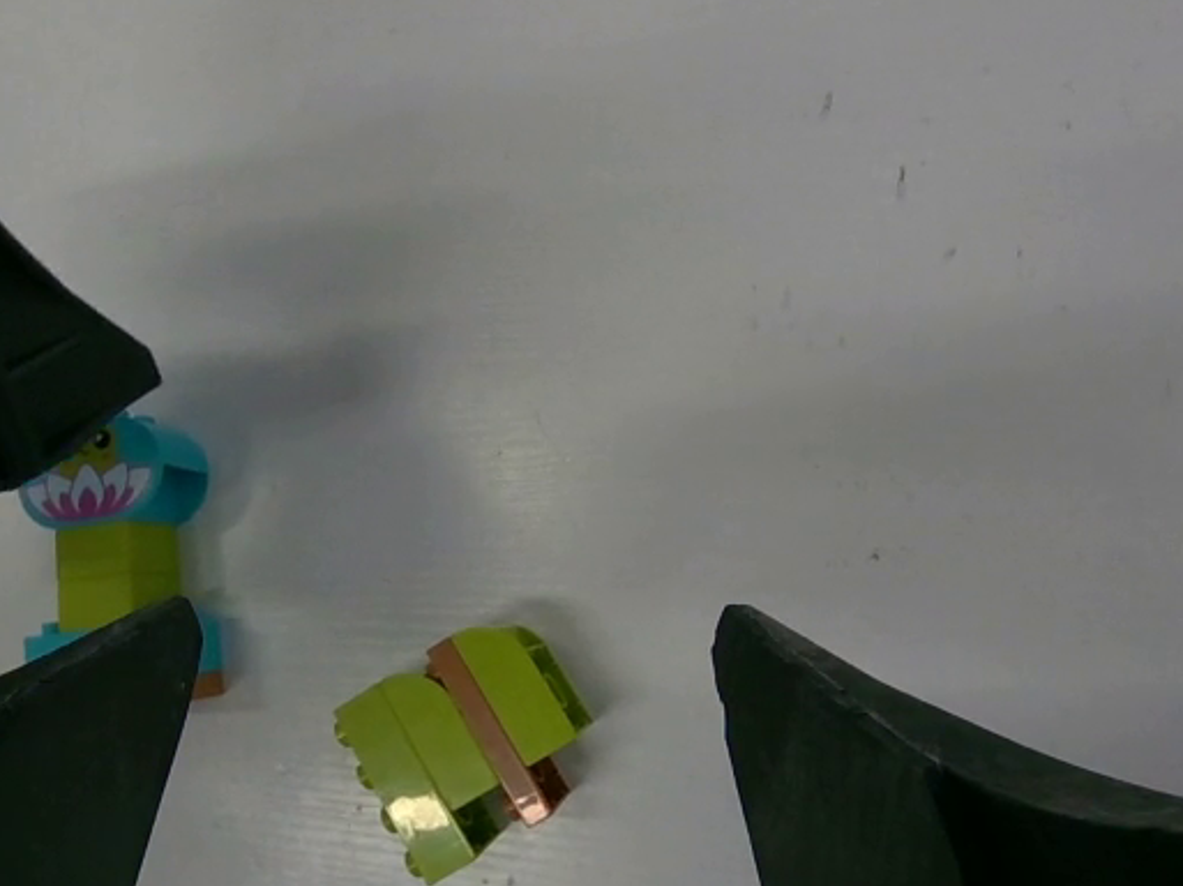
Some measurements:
What gripper opening do I need for the lime green studded brick at (536, 718) (centimetres)?
1.9 cm.
How big is the lime green studded brick at (536, 718) along its longest side?
[A] 6.2 cm
[B] 4.3 cm
B
What's the distance from my viewpoint to the lime green studded brick at (536, 718)?
[A] 44.6 cm
[B] 71.2 cm
[C] 27.9 cm
C
